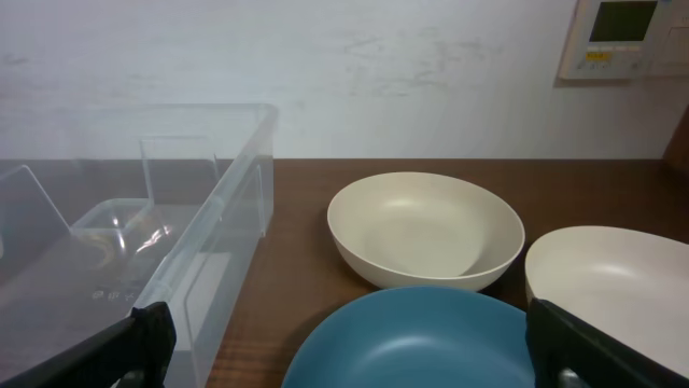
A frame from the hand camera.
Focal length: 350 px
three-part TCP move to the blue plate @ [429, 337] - Right by 6.9 cm, down by 14.9 cm, forward by 13.3 cm
